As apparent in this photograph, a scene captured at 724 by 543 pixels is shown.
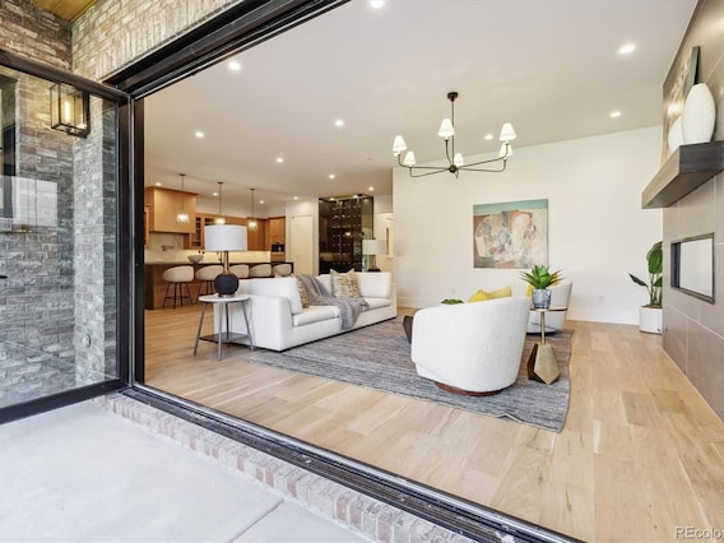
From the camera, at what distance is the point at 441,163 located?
691 cm

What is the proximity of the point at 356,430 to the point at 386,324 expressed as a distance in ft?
11.2

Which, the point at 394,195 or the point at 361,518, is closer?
the point at 361,518

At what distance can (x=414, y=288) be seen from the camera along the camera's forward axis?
7267mm

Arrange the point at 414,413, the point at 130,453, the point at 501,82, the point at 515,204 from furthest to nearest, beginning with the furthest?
the point at 515,204 > the point at 501,82 > the point at 414,413 > the point at 130,453

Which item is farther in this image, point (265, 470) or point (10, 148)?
point (10, 148)

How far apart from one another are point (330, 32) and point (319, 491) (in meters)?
3.06

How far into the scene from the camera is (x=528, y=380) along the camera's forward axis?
3051 millimetres

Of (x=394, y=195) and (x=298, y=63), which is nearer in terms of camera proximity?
(x=298, y=63)

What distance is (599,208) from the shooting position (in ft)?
18.5

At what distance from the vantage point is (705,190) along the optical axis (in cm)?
268

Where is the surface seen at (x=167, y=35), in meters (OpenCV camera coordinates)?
(-1.08, -1.31, 2.04)

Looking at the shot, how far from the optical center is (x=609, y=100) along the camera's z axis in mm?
4282

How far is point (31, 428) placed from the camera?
219 cm

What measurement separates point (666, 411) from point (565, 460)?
117cm

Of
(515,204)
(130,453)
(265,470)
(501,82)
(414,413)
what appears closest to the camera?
(265,470)

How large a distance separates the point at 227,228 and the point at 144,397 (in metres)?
1.88

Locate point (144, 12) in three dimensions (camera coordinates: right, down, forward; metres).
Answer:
(-1.31, -1.56, 2.20)

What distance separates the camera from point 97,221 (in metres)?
2.59

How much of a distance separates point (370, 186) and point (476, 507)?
8.16 meters

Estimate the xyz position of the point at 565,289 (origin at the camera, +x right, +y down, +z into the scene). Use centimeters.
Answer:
(257, 24, 482)

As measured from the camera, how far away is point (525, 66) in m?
3.48

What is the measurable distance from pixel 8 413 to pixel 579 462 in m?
3.04
